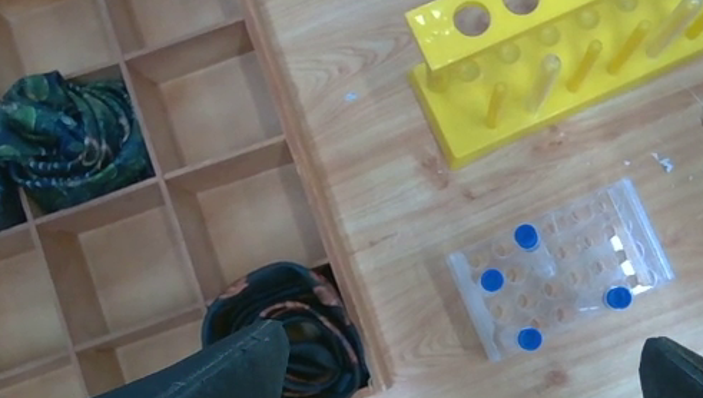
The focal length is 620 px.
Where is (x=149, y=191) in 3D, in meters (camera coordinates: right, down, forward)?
(-0.126, -0.004, 0.425)

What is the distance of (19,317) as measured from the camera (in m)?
0.46

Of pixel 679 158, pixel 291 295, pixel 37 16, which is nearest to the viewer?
pixel 291 295

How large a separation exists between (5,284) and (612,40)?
1.489ft

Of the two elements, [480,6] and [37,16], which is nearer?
[480,6]

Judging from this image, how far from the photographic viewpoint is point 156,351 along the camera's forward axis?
44.1 centimetres

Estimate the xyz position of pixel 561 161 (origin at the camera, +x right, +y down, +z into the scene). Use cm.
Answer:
(15.1, -2.8, 43.0)

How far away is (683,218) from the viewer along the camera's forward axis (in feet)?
1.34

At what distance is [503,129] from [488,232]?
0.07 meters

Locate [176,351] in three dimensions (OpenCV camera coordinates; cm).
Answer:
(-11.7, 10.5, 44.0)

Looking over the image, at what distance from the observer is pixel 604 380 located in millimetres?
395

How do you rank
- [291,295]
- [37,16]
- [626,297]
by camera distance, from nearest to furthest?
[626,297] → [291,295] → [37,16]

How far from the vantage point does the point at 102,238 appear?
1.519 ft

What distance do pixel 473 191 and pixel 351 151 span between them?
9.1 cm

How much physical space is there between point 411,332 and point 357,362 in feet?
0.22

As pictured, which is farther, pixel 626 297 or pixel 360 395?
pixel 360 395

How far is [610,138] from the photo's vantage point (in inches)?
16.86

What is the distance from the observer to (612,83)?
0.42 metres

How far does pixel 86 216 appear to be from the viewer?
0.44 metres

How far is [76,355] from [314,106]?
0.732 ft

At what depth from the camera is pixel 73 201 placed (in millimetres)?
417

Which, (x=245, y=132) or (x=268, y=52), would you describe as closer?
(x=268, y=52)

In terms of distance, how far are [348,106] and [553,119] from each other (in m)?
0.15
